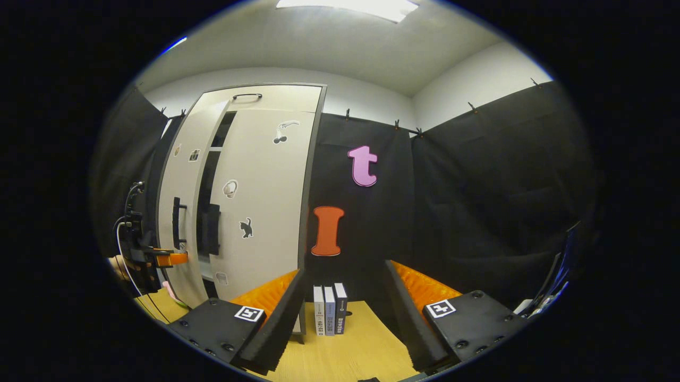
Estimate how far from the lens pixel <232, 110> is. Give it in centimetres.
45.7 centimetres
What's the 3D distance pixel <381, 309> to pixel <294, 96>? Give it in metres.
1.419 metres
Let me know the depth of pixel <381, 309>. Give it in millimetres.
897 millimetres
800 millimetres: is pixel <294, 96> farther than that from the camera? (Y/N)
N
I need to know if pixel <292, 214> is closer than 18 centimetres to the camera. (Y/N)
N
